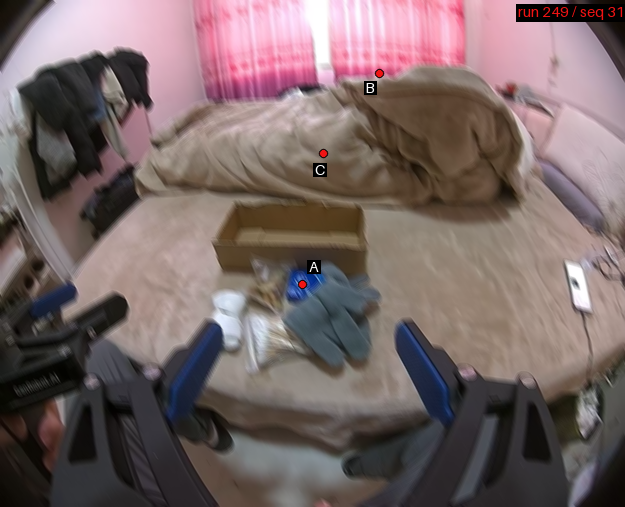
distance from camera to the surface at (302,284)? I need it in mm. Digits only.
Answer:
370
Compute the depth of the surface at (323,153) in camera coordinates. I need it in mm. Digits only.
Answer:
516
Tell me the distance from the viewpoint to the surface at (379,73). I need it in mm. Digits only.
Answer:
2026
